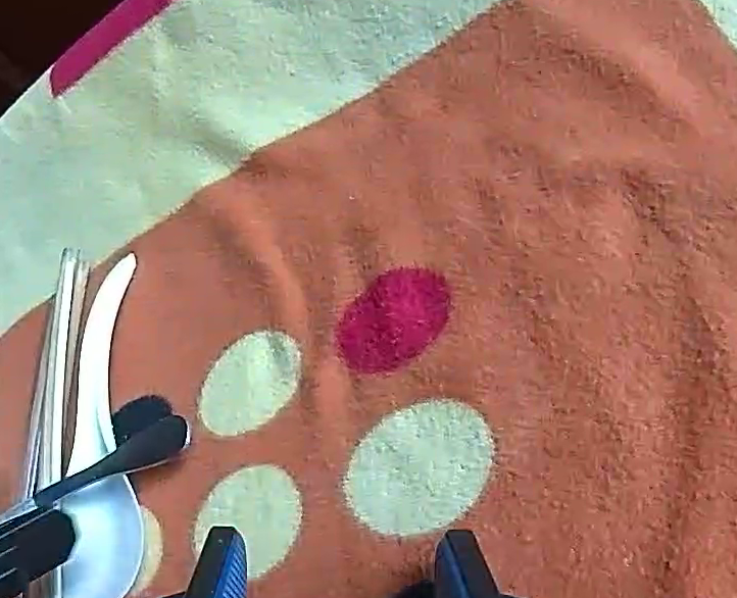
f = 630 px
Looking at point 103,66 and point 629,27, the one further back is point 103,66.
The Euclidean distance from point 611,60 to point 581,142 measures 3.0 centimetres.
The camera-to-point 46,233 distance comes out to 27.1 centimetres.
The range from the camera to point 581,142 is 16.0 centimetres.
